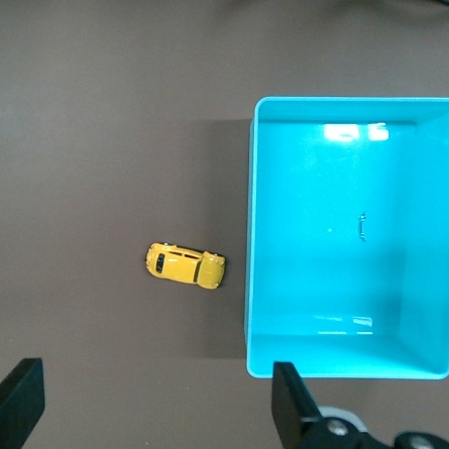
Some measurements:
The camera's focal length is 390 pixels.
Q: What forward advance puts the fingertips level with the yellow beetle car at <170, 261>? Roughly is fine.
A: Approx. 35 centimetres.
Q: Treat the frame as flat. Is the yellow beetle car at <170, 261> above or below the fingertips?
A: Above.
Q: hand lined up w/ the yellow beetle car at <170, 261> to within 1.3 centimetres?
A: No.
